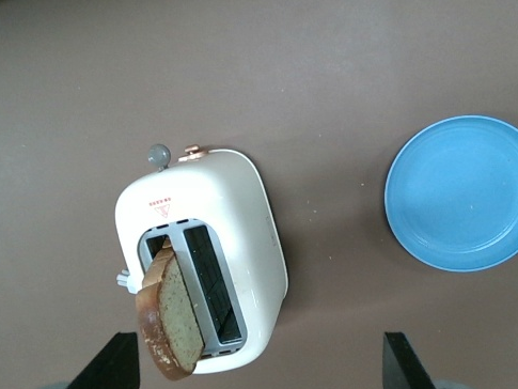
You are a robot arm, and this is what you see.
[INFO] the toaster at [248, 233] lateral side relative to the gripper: left
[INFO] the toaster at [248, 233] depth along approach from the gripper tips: 0.268 meters
